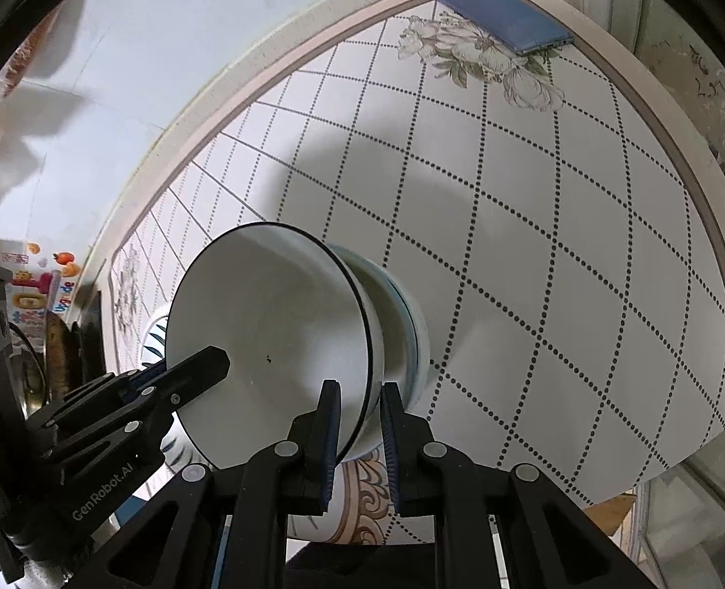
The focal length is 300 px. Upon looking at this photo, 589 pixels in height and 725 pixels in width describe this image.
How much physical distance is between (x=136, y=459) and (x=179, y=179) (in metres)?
0.417

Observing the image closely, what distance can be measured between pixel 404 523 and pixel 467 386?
119 millimetres

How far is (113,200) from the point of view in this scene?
0.408 m

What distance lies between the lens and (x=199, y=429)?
0.423 ft

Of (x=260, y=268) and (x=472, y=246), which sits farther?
(x=472, y=246)

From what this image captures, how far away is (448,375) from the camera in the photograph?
184 mm

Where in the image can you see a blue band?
[407,333]

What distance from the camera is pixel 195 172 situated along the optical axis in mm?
346

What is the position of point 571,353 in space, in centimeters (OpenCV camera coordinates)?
(12.7, 3.3, 15.0)

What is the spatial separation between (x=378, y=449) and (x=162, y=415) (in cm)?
15.0

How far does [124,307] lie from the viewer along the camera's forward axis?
16.82 inches

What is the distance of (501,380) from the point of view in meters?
0.169

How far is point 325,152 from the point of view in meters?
0.246

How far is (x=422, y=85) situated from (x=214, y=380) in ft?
0.867

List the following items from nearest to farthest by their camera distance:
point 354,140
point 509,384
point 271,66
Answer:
point 509,384 → point 354,140 → point 271,66

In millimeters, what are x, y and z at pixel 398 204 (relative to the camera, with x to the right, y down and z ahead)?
(26, -64, 210)

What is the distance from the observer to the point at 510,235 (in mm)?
175

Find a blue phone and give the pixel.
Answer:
(503, 21)

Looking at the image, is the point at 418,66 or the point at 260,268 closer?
the point at 260,268
